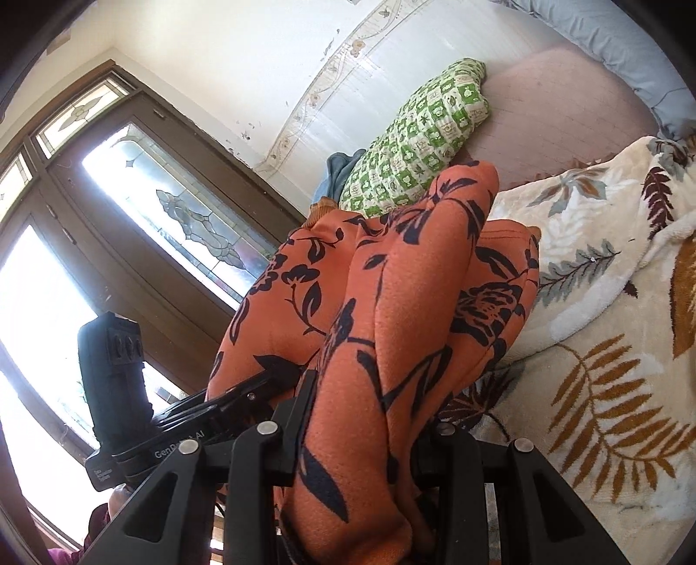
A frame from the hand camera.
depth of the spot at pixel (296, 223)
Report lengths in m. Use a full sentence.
From the viewpoint of this photo, the spot at pixel (296, 223) is 1.309 m away.

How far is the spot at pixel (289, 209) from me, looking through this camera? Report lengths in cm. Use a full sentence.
The distance from the camera to the spot at pixel (289, 209) is 127.2 cm.

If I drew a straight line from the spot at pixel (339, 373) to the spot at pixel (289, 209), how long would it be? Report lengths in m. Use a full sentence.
The distance of the spot at pixel (339, 373) from the spot at pixel (289, 209) is about 1.341 m.

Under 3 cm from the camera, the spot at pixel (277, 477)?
No.

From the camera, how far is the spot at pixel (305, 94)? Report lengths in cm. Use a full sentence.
The depth of the spot at pixel (305, 94) is 80.7 cm.

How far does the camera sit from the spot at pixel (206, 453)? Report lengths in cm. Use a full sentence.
The distance from the camera to the spot at pixel (206, 453) is 6.8 cm.

